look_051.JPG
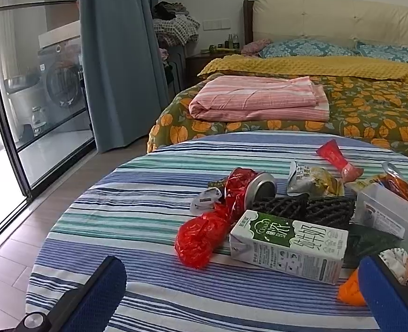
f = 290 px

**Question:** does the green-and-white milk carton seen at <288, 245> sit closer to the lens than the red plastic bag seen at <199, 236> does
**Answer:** yes

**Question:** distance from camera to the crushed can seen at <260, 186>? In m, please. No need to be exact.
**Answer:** 0.3 m

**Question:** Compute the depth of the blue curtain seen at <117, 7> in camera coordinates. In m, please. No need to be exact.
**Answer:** 1.6 m

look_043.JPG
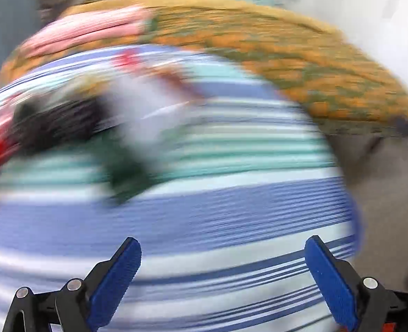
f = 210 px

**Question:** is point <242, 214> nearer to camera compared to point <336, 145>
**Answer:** yes

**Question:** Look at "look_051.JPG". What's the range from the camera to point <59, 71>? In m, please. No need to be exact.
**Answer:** 2.3 m

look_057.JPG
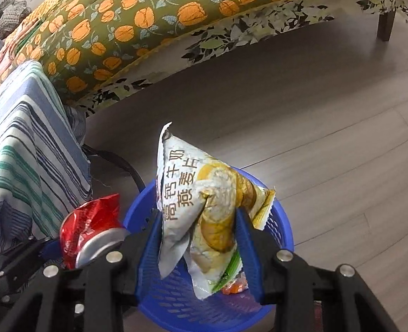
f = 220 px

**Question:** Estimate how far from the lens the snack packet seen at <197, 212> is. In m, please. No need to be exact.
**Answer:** 0.1 m

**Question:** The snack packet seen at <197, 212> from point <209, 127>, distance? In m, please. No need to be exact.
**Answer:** 0.6 m

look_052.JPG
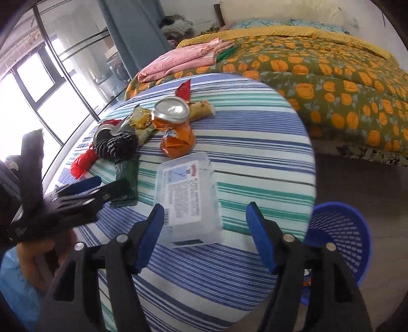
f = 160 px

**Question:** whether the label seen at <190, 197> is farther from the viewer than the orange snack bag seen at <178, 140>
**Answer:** no

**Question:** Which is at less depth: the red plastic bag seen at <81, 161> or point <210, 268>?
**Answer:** point <210, 268>

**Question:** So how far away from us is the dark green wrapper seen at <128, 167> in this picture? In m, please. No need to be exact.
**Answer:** 0.2 m

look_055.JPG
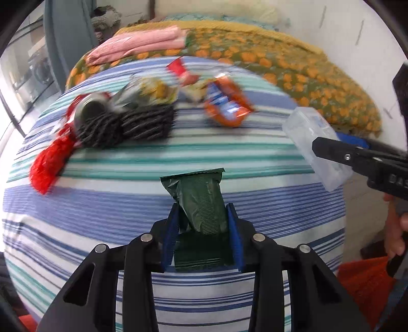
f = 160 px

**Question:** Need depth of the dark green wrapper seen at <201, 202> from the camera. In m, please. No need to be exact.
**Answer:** 0.1 m

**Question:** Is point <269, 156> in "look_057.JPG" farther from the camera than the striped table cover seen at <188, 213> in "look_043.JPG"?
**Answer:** yes

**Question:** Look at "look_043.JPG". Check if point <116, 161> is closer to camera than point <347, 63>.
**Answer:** yes

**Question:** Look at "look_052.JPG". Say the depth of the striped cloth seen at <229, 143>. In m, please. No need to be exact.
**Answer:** 0.2 m

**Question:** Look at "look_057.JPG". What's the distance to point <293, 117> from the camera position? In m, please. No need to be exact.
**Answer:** 0.6 m

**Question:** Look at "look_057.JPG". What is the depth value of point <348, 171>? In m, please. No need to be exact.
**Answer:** 0.5 m

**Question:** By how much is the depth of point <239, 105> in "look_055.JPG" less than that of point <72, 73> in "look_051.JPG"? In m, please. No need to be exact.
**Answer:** 2.0 m

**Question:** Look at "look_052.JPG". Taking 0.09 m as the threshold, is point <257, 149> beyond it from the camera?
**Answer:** yes

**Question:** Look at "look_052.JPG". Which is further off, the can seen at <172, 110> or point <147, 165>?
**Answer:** point <147, 165>

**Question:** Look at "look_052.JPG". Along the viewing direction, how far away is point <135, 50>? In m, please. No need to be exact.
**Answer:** 1.3 m

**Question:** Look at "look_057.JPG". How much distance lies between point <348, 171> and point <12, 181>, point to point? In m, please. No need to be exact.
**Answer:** 0.7 m

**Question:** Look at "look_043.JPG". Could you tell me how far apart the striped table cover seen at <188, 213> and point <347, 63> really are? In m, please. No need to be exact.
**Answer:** 0.8 m

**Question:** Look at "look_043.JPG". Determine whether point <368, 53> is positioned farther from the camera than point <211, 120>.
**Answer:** yes

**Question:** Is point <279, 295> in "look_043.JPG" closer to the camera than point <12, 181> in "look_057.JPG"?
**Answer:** yes

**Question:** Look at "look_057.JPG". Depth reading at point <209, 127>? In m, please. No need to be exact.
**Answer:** 0.6 m

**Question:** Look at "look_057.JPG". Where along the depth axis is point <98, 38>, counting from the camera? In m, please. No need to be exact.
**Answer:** 0.3 m

